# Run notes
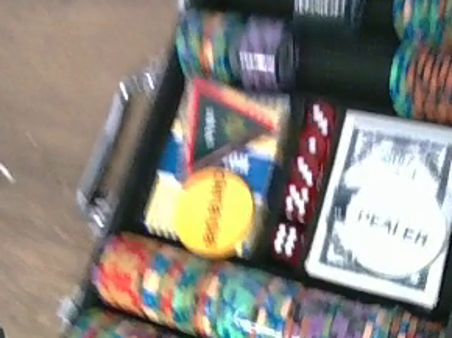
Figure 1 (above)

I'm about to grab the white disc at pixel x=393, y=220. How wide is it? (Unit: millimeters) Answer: 47 mm
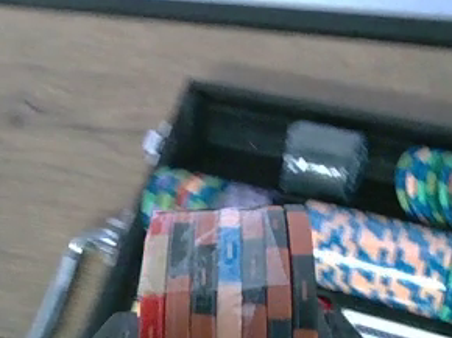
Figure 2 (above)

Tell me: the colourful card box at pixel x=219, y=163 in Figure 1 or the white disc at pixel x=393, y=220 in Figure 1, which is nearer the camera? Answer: the white disc
